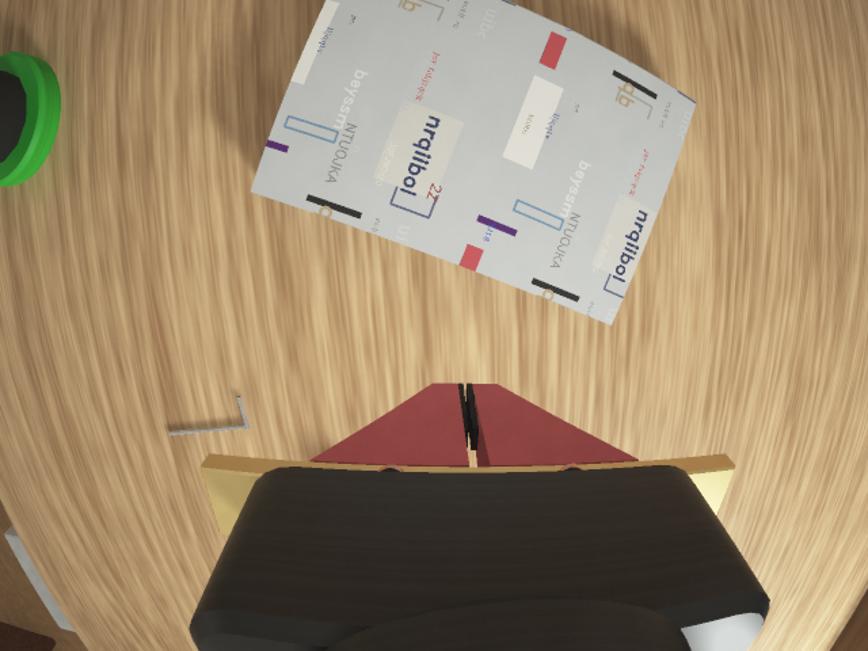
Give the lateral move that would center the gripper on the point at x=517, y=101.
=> right by 0.033 meters
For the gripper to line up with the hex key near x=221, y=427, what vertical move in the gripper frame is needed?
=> down by 0.090 meters
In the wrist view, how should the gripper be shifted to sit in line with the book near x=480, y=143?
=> right by 0.014 meters and up by 0.074 meters
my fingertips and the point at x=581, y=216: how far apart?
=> approx. 0.142 meters
